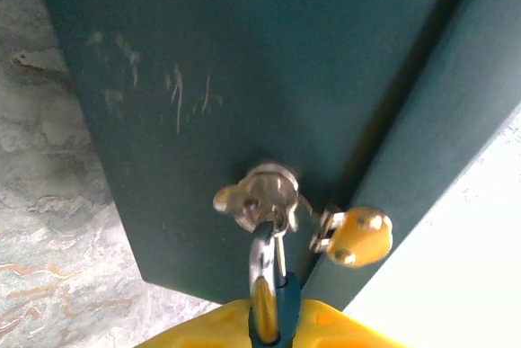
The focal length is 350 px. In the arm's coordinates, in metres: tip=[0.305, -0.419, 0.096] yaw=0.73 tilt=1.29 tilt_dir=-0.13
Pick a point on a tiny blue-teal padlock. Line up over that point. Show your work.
Tiny blue-teal padlock: pixel (286, 302)
Going straight down, the gripper lands at: (33, 210)
Offset right in the image ≈ 0.005 m
Offset up in the image ≈ 0.017 m (as if seen from straight overhead; perspective puts the point's pixel below the landing spot)
Image right, in the arm's axes = (cos(yaw), sin(yaw)) = (cos(0.73), sin(0.73)) = (0.745, 0.667)
Image up, in the arm's axes = (-sin(yaw), cos(yaw)) = (-0.667, 0.745)
Move = offset right · image right + offset up · image up = 0.005 · (0.745, 0.667) + 0.017 · (-0.667, 0.745) = (-0.008, 0.016) m
New position = tip + move = (0.305, -0.419) + (-0.008, 0.016) = (0.297, -0.403) m
Length of the move = √((-0.008)² + 0.016²) = 0.018 m
Lined up before the move (within 0.02 m)? 0.018 < 0.02, so yes
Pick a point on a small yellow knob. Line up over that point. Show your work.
Small yellow knob: pixel (361, 235)
Going straight down, the gripper lands at: (33, 210)
Offset right in the image ≈ 0.027 m
Offset up in the image ≈ 0.016 m (as if seen from straight overhead; perspective puts the point's pixel below the landing spot)
Image right, in the arm's axes = (cos(yaw), sin(yaw)) = (cos(0.73), sin(0.73)) = (0.745, 0.667)
Image up, in the arm's axes = (-sin(yaw), cos(yaw)) = (-0.667, 0.745)
Move = offset right · image right + offset up · image up = 0.027 · (0.745, 0.667) + 0.016 · (-0.667, 0.745) = (0.009, 0.030) m
New position = tip + move = (0.305, -0.419) + (0.009, 0.030) = (0.314, -0.389) m
Length of the move = √(0.009² + 0.030²) = 0.031 m
Lined up before the move (within 0.02 m)? 0.031 ≥ 0.02, so no
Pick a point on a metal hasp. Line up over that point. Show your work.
Metal hasp: pixel (259, 194)
Going straight down, the gripper lands at: (33, 210)
Offset right in the image ≈ 0.025 m
Offset up in the image ≈ 0.021 m
Image right, in the arm's axes = (cos(yaw), sin(yaw)) = (cos(0.73), sin(0.73)) = (0.745, 0.667)
Image up, in the arm's axes = (-sin(yaw), cos(yaw)) = (-0.667, 0.745)
Move = offset right · image right + offset up · image up = 0.025 · (0.745, 0.667) + 0.021 · (-0.667, 0.745) = (0.005, 0.032) m
New position = tip + move = (0.305, -0.419) + (0.005, 0.032) = (0.310, -0.387) m
Length of the move = √(0.005² + 0.032²) = 0.032 m
Lined up before the move (within 0.02 m)? 0.032 ≥ 0.02, so no
